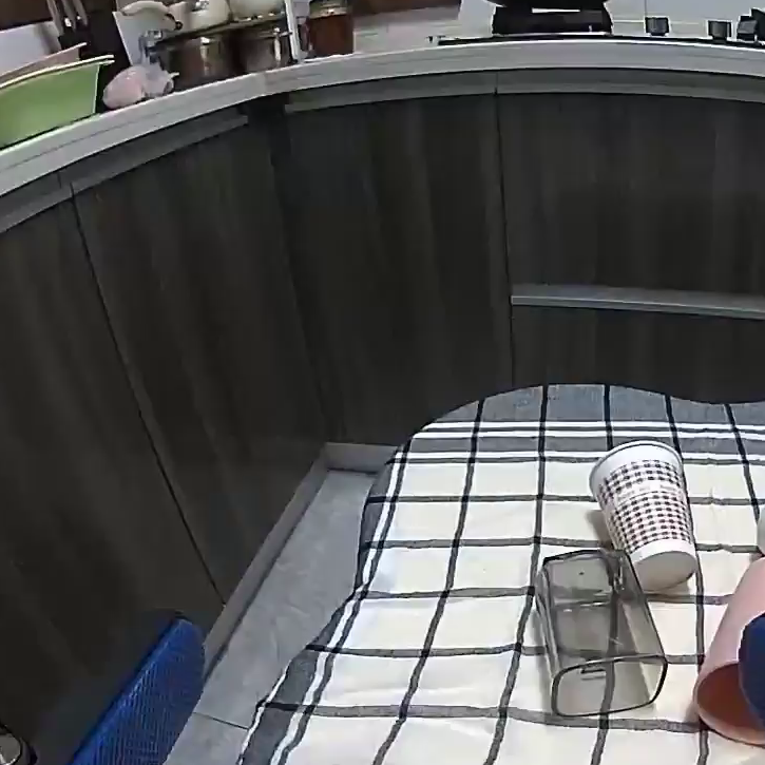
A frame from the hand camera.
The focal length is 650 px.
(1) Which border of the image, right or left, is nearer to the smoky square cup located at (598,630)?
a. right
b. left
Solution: a. right
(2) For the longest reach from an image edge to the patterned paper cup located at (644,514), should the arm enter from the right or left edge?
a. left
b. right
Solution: a. left
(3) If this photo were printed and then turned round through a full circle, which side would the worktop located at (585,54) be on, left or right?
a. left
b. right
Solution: b. right
